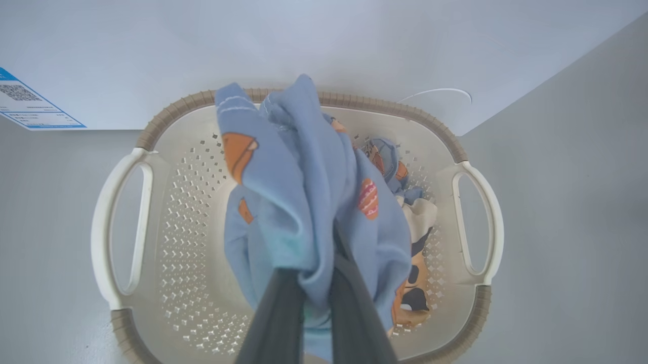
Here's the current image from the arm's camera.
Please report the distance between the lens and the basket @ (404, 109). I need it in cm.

23.9 centimetres.

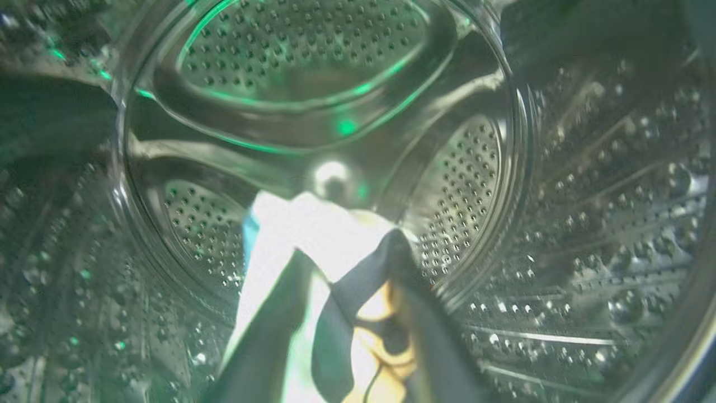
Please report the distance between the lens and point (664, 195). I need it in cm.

23.0 centimetres.

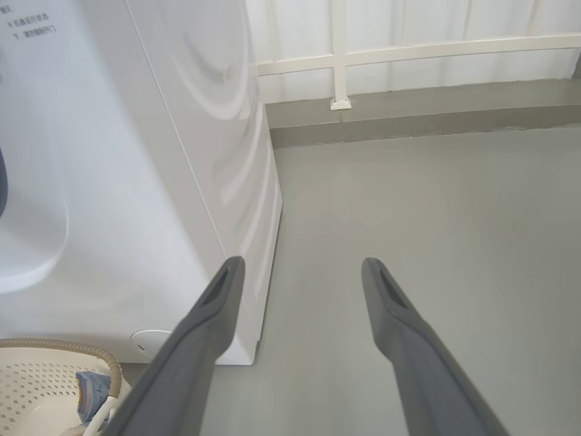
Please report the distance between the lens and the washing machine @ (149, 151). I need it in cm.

22.8 centimetres.

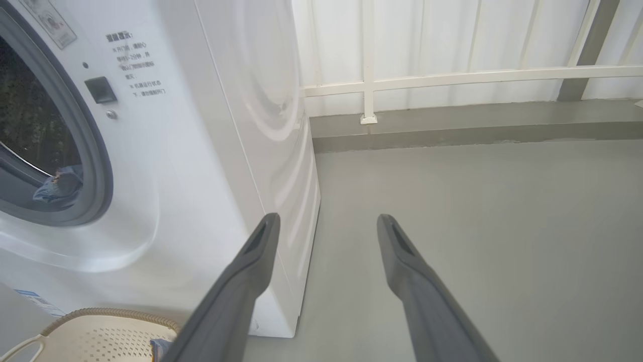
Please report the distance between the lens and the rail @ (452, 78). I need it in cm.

98.5 centimetres.

